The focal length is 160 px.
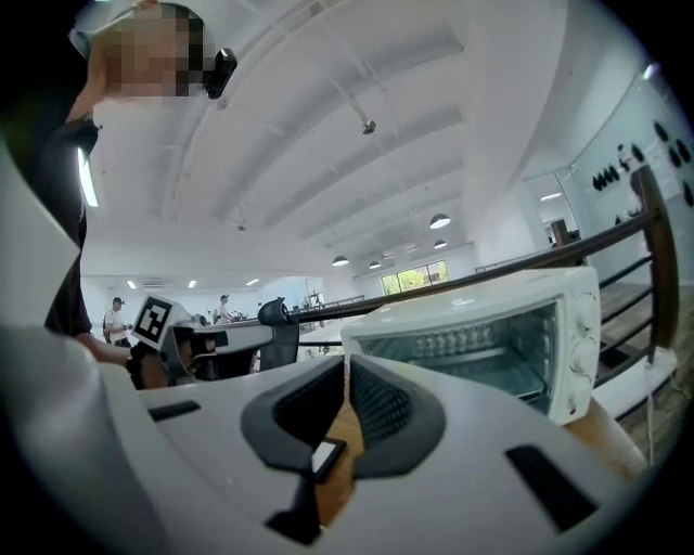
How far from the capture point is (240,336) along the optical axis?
209mm

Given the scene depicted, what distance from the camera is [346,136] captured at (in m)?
2.317

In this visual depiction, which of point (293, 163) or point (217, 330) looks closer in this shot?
point (217, 330)

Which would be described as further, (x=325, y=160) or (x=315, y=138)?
(x=325, y=160)

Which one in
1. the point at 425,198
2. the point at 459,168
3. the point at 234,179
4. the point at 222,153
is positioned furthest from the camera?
the point at 425,198

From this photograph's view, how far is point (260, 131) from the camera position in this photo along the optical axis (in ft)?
5.935

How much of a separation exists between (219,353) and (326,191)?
13.323ft

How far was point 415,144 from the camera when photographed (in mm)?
2600

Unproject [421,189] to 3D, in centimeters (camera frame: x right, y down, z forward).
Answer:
(199.7, -227.7, 387.1)

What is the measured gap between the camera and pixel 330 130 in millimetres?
2144

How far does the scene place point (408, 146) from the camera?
2.649 m

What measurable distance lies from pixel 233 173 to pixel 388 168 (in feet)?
10.476

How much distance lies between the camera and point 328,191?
366.2 cm

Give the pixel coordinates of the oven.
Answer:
[487, 325]

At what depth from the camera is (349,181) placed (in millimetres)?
3473

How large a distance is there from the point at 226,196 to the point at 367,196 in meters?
3.419

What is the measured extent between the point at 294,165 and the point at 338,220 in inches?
87.63

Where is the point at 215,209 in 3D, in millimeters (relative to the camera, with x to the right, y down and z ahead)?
(-2994, -1467, 2992)
